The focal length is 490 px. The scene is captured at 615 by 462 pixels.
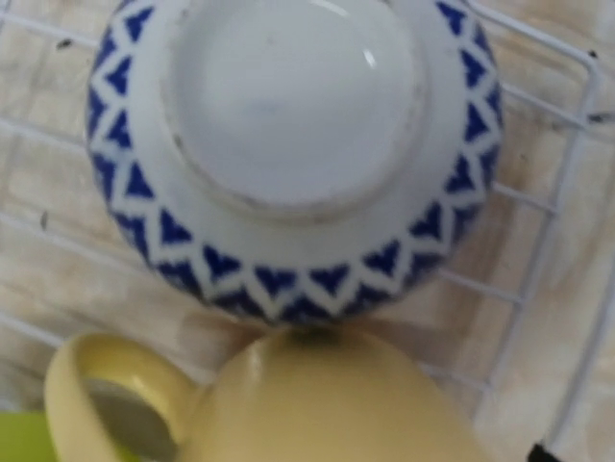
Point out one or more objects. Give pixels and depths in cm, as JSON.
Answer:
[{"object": "bowl", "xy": [289, 144], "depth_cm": 9.1}]

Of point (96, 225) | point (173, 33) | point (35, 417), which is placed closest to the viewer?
point (173, 33)

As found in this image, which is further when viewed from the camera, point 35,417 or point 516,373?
point 516,373

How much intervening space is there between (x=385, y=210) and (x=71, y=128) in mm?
123

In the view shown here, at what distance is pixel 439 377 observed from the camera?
0.552 ft

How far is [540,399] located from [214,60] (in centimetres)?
16.3

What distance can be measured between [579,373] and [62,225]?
19.9 cm

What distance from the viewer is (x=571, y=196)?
0.164 meters

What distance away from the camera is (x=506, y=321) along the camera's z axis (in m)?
0.166

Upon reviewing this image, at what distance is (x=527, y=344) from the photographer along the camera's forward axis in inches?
6.57

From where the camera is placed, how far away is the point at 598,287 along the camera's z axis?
166 mm

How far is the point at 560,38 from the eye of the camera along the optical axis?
16.0 cm

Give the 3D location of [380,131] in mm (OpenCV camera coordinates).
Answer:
(14, -19, 90)

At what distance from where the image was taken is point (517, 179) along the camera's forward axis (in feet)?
0.536

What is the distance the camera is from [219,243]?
97 millimetres

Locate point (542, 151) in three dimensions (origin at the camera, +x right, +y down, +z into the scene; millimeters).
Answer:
(85, -28, 163)

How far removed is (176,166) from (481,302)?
12.0 cm

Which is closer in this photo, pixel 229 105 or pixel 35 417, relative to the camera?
pixel 229 105
